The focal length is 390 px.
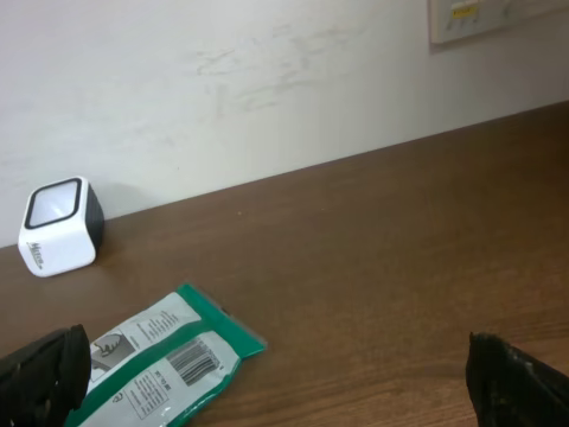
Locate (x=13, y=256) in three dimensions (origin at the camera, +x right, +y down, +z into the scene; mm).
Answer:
(-424, 68, 582)

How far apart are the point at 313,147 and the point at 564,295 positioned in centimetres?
40.0

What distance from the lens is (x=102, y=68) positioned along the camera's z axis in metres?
0.53

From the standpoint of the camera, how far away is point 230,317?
0.35 metres

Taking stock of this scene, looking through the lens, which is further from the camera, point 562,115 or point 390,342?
point 562,115

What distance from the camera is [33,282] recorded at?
19.68 inches

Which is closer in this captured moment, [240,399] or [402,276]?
[240,399]

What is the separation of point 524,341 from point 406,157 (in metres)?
0.36

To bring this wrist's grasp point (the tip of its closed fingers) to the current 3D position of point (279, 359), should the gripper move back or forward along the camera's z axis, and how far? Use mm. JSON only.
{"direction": "forward", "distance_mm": 218}

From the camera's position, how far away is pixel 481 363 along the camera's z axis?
0.297ft

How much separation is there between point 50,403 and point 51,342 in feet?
0.04

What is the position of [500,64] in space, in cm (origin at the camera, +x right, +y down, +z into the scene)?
(33.9, -23.3, 61.1)

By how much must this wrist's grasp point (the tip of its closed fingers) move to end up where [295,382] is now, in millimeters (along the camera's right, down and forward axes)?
(12, 93, 196)

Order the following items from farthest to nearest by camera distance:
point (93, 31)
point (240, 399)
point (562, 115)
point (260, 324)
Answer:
point (562, 115)
point (93, 31)
point (260, 324)
point (240, 399)

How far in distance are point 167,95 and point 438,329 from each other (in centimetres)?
46.5

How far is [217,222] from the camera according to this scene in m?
0.54

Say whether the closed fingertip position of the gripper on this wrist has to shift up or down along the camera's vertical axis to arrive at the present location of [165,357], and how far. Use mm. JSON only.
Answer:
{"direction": "down", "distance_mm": 83}

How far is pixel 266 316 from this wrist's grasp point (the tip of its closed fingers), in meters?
0.27

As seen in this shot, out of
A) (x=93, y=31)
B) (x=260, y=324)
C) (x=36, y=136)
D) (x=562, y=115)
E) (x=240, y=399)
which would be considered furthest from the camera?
(x=562, y=115)

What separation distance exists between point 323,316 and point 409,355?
81 mm

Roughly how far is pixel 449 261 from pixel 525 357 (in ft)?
1.03

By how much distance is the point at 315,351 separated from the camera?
31.3cm

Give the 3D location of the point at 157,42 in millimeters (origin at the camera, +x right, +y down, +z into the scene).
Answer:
(-176, -236, 521)

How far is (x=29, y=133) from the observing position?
1.799 feet

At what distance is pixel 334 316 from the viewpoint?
0.34 m

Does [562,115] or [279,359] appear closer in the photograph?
[279,359]

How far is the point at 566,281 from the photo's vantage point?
0.32 meters
